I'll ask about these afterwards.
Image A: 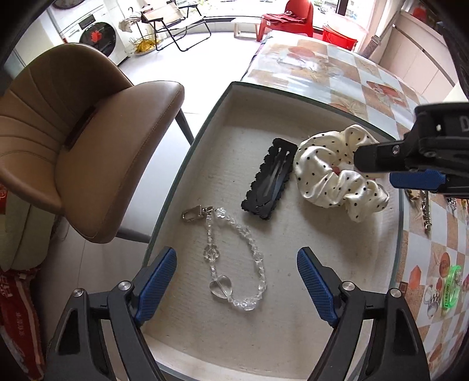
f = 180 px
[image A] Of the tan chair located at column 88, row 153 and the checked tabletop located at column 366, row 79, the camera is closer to the checked tabletop.
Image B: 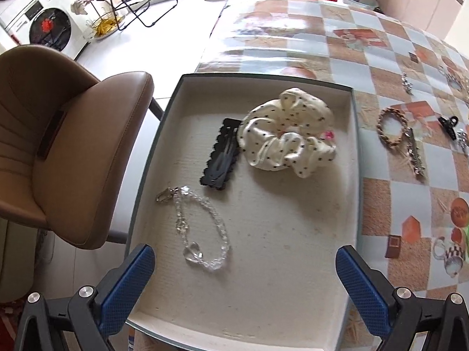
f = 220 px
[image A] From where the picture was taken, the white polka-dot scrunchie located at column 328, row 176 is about 14.1 cm away.
